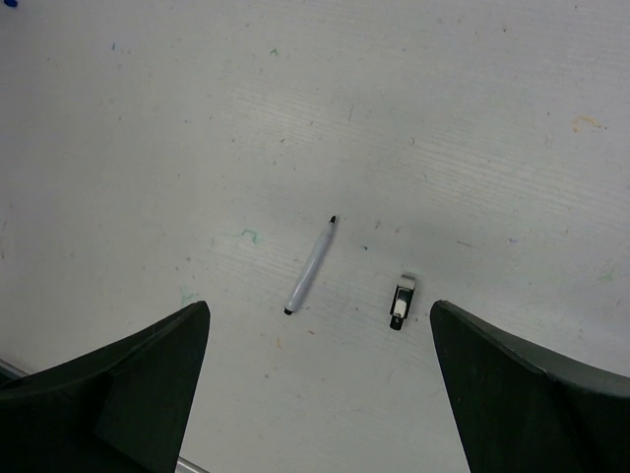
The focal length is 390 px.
Looking at this photo, is the point at (502, 404) farther from the camera than the point at (388, 336)?
(a) Yes (b) No
-> b
is the point at (523, 83) nearer to camera compared to the point at (129, 205)
(a) No (b) Yes
-> b
distance camera the point at (315, 287)
(a) 7.9 centimetres (b) 4.0 centimetres (c) 31.1 centimetres (d) 15.7 centimetres
-> c
From the camera, how far is the point at (402, 58)?
(a) 27.7 centimetres (b) 59.6 centimetres (c) 6.0 centimetres (d) 12.8 centimetres
-> a
What's the distance to the point at (224, 146) from the camera position?
(a) 49.9 centimetres (b) 32.3 centimetres (c) 13.5 centimetres (d) 20.9 centimetres
-> b
